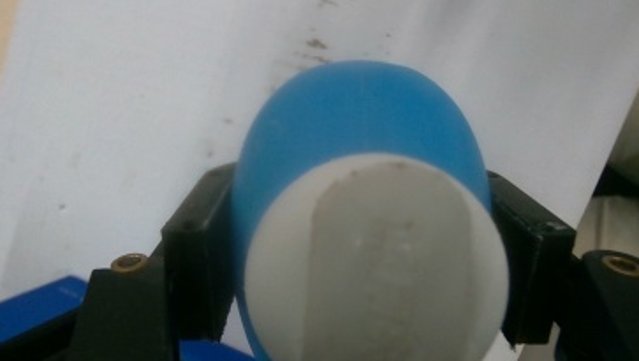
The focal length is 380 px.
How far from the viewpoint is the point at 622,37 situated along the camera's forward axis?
28.1 centimetres

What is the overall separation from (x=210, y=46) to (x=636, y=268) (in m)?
0.310

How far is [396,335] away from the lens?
65 mm

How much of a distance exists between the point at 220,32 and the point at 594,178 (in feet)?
1.027

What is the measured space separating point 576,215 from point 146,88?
14.16 inches

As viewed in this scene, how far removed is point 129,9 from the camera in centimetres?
31.6

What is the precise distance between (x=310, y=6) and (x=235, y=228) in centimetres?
26.2

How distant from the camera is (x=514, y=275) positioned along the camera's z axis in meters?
0.081

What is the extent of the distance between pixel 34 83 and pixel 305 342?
1.253ft

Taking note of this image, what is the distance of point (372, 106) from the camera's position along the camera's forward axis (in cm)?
8.1

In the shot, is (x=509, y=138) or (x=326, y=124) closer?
(x=326, y=124)

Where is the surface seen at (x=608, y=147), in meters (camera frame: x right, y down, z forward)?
(0.216, -0.025, 0.288)

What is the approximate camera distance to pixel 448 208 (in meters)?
0.066

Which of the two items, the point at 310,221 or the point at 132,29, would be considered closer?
the point at 310,221

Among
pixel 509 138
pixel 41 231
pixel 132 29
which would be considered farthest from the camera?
pixel 41 231

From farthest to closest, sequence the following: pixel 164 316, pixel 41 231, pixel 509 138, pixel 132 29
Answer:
pixel 41 231 → pixel 132 29 → pixel 509 138 → pixel 164 316

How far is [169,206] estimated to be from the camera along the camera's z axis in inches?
12.86

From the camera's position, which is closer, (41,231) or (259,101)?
(259,101)

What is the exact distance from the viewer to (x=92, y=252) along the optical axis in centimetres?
33.8

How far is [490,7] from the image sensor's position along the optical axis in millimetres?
288

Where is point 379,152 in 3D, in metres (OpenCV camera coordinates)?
(0.011, -0.005, 0.069)

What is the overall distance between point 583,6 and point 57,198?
0.457 metres

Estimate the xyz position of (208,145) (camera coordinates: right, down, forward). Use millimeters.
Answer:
(-93, -29, 318)
